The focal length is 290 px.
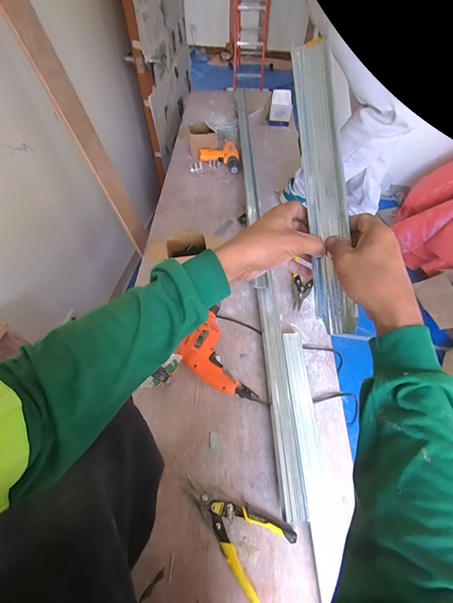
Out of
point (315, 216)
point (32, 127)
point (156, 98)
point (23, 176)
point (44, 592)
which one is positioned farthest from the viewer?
point (156, 98)

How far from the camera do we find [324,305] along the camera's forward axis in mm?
415

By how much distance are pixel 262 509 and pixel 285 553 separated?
80 mm

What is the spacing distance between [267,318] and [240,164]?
0.735m

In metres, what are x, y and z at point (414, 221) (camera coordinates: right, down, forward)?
(1.136, -0.485, 1.770)

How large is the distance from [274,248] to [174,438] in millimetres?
572

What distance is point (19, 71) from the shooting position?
2.629ft

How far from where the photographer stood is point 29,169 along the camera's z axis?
1093 mm

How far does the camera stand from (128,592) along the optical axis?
29.0cm

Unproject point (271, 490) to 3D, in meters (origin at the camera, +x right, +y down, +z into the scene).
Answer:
(0.098, 0.408, 0.630)

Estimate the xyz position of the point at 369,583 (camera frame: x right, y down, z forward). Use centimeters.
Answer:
(11.9, 23.5, 24.4)

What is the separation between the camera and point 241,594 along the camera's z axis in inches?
20.63

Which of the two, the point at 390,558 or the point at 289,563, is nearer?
the point at 390,558

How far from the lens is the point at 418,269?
1674 millimetres

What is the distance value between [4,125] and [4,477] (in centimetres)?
110.6

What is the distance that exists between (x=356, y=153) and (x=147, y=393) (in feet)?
2.932

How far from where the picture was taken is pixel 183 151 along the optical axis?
1270 millimetres

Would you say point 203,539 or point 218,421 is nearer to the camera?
point 203,539

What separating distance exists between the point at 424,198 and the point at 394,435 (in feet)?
6.649

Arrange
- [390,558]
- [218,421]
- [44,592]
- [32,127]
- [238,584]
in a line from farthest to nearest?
[32,127], [218,421], [238,584], [44,592], [390,558]

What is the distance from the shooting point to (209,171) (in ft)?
4.177

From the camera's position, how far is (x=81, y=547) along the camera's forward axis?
0.297 meters

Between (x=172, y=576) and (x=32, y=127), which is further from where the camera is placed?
(x=32, y=127)
